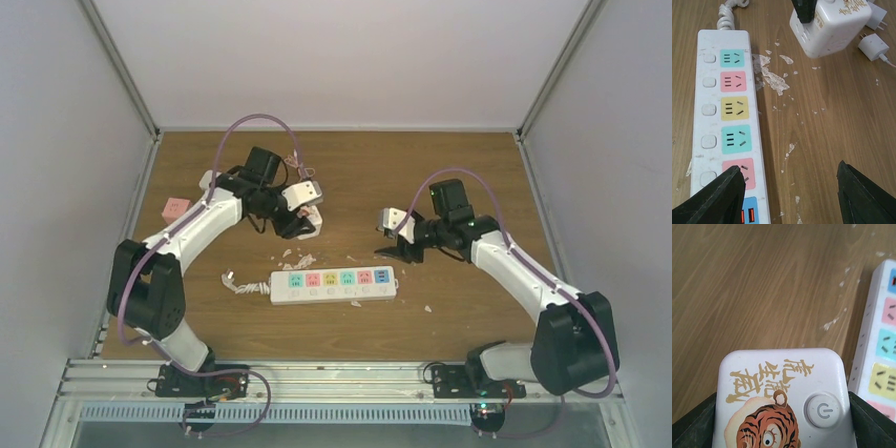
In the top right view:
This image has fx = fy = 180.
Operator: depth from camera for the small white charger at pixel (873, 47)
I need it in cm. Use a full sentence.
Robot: From the viewpoint of this photo, the small white charger at pixel (873, 47) is 34.4 cm away.
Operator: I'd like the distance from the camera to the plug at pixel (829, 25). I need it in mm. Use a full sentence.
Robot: The distance between the lens and the plug at pixel (829, 25) is 160 mm.
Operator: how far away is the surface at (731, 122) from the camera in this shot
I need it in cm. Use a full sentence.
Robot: In camera coordinates, the surface at (731, 122) has a depth of 22.8 cm.
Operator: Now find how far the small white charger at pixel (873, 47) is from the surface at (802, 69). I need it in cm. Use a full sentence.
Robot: The straight-line distance between the surface at (802, 69) and the small white charger at pixel (873, 47) is 14.9 cm.
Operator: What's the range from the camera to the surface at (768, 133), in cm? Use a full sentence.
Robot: From where the picture was taken, the surface at (768, 133) is about 26.1 cm away.
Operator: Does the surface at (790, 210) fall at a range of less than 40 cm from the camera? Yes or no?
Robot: yes
